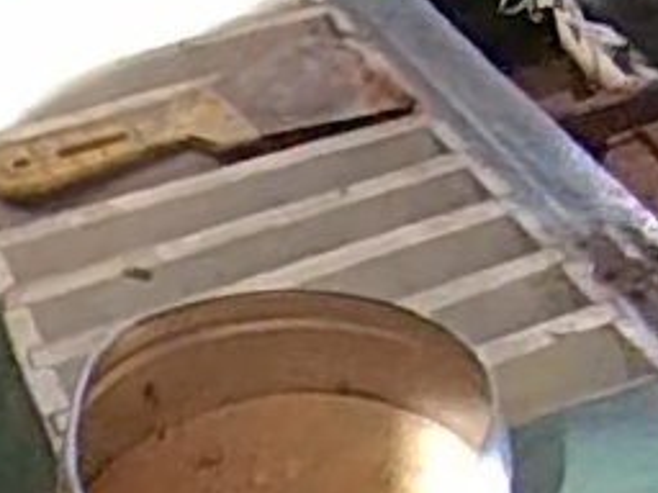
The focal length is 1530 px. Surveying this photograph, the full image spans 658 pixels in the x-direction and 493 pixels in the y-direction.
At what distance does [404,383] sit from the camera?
1.834 ft

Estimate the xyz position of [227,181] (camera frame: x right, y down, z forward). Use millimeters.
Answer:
(-47, -31, 719)

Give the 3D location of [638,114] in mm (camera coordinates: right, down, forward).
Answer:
(296, -126, 1448)

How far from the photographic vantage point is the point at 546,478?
0.555m

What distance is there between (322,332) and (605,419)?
0.375ft

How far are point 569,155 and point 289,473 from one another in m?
0.252

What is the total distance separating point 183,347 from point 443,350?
0.092 m

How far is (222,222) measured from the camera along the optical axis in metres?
0.693

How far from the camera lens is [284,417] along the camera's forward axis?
56.6cm

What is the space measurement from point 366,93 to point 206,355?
23.9cm

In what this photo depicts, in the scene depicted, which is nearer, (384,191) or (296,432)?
(296,432)

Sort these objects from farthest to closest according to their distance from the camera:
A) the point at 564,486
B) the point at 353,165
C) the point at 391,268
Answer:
the point at 353,165 → the point at 391,268 → the point at 564,486

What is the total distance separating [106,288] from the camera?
0.651 m

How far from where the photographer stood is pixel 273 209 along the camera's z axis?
69.6cm

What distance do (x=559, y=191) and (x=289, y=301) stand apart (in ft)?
0.670

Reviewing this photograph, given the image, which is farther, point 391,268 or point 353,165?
point 353,165

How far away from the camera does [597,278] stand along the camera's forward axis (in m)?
0.639

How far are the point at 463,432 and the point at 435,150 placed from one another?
206 mm

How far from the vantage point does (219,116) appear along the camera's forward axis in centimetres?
74.7

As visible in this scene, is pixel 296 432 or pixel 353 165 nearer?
pixel 296 432

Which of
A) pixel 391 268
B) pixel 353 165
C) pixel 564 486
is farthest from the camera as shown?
pixel 353 165

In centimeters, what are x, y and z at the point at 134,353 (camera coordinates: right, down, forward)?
(-6.7, 3.7, 54.9)

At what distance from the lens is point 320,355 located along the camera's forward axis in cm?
56.2
